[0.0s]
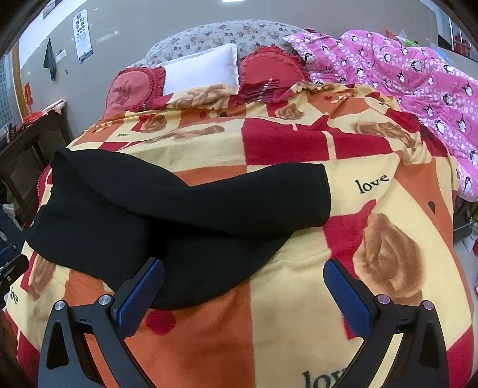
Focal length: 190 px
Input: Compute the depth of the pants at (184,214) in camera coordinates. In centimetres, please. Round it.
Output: About 15 cm.
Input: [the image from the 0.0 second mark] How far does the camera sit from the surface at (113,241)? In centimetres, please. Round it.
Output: About 15 cm.
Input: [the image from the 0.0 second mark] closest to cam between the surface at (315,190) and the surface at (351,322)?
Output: The surface at (351,322).
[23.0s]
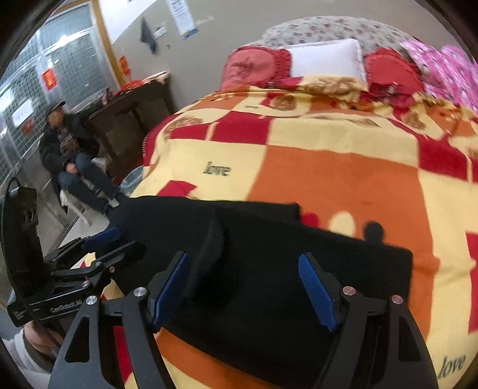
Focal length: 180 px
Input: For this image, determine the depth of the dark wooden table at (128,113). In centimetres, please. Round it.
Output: About 188 cm.
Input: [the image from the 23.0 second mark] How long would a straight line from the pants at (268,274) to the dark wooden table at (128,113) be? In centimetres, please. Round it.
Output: About 265 cm.
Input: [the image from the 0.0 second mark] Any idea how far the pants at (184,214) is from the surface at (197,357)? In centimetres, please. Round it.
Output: About 12 cm.
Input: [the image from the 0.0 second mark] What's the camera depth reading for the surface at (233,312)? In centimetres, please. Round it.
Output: About 14 cm.
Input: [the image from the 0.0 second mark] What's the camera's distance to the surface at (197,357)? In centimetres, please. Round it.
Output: About 11 cm.
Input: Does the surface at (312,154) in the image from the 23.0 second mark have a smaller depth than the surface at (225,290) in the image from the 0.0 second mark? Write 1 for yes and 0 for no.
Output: 0
